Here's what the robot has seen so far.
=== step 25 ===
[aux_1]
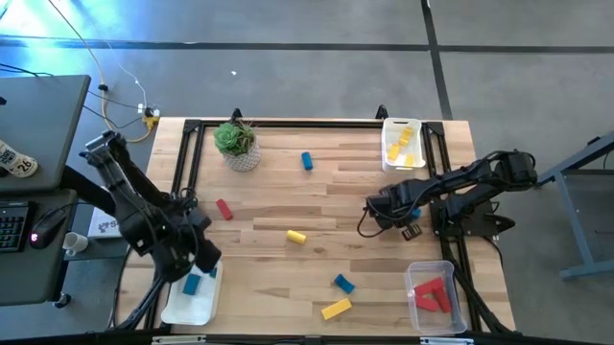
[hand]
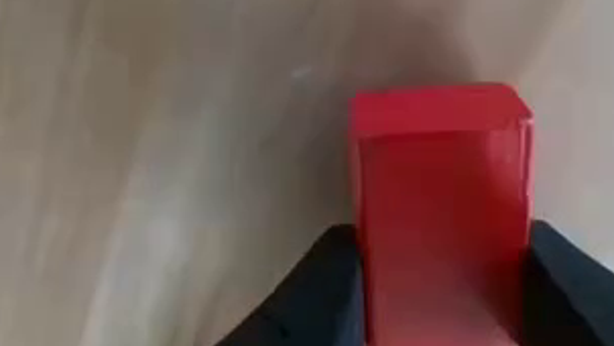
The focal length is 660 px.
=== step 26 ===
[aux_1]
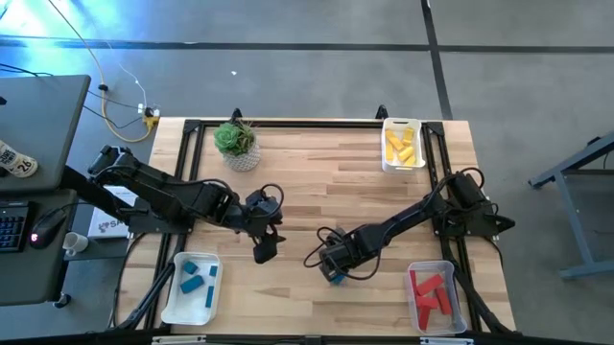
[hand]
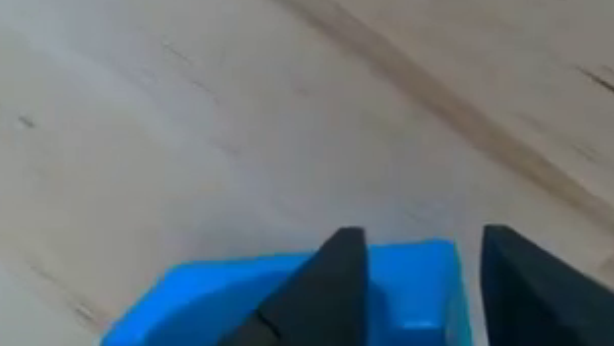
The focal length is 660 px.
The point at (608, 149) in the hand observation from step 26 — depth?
Its depth is about 11.0 cm.

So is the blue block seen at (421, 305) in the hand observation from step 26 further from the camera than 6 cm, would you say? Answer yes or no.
yes

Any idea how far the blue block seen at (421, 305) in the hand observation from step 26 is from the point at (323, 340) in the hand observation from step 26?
Around 3.6 cm, point to point.

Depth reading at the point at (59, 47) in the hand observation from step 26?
The point at (59, 47) in the hand observation from step 26 sits about 13.3 cm away.

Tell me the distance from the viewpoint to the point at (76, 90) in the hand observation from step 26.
Looks like 13.5 cm.

